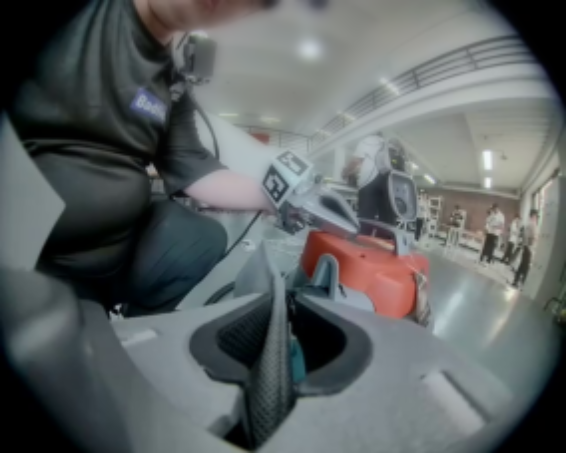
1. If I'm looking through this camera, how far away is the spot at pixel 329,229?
0.2 m
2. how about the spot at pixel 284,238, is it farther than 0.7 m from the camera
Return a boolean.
true
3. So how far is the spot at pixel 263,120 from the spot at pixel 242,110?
1.4 m
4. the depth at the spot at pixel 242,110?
5.8 m
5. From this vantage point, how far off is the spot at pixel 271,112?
6.1 m
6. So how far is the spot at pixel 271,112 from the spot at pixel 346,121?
4.6 m
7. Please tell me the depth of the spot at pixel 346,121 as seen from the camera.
3.7 m
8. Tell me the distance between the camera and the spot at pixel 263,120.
6.8 m
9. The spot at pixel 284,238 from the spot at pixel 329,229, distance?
1.5 m
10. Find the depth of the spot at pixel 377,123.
2.3 m
